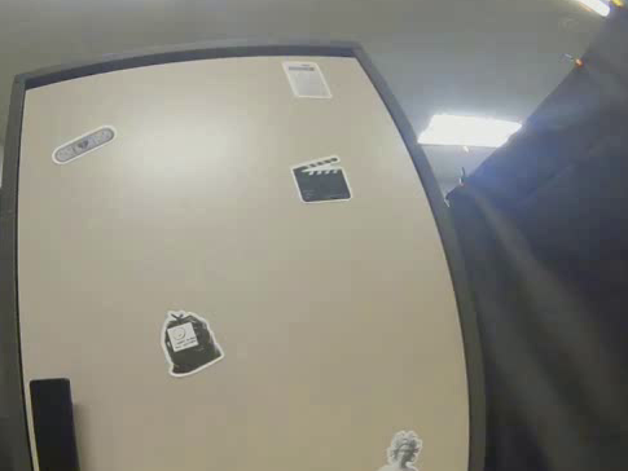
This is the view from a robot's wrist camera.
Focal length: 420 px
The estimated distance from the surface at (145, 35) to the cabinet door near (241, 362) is 2434mm.
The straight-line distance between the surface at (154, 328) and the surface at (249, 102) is 244mm.
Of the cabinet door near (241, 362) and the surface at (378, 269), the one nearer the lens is the cabinet door near (241, 362).
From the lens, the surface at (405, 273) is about 333mm away.
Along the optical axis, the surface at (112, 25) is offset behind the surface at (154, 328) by 1646mm.
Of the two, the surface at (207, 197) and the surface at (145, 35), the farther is the surface at (145, 35).
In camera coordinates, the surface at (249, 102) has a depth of 373mm.
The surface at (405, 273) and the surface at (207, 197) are 167mm apart.
